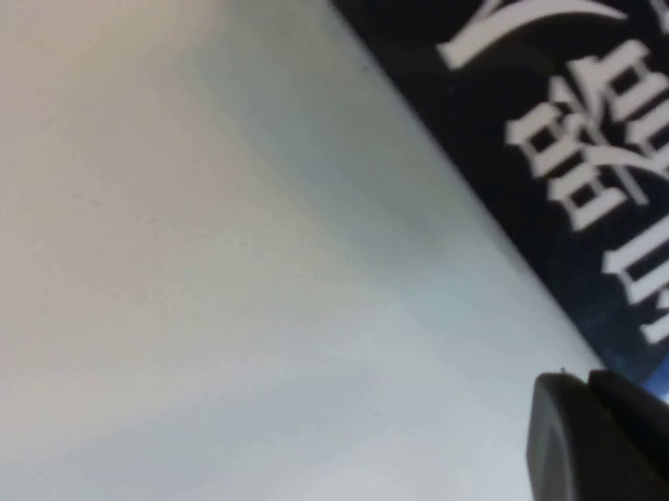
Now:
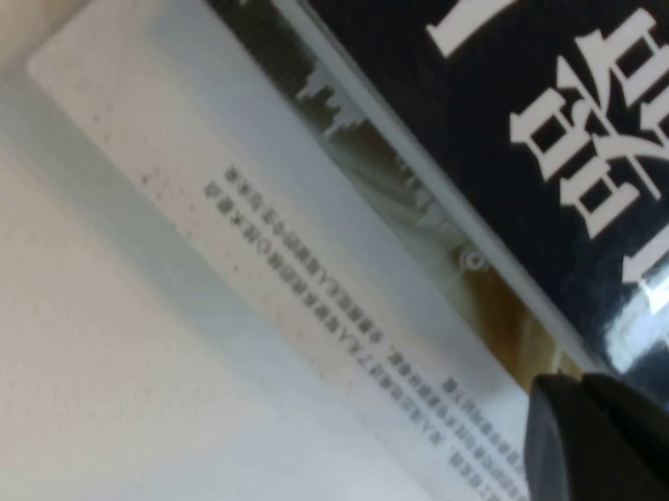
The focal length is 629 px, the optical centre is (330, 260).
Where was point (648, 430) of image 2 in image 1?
on the gripper
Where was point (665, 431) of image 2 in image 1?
on the gripper
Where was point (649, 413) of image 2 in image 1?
on the gripper
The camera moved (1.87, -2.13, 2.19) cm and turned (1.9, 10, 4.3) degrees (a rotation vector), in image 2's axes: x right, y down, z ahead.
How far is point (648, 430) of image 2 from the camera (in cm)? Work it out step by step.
Same point in image 1: it moves with the camera, so can't triangulate
Depth: about 9.1 cm
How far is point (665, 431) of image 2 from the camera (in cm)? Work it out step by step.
Same point in image 1: it moves with the camera, so can't triangulate
Depth: about 8.9 cm
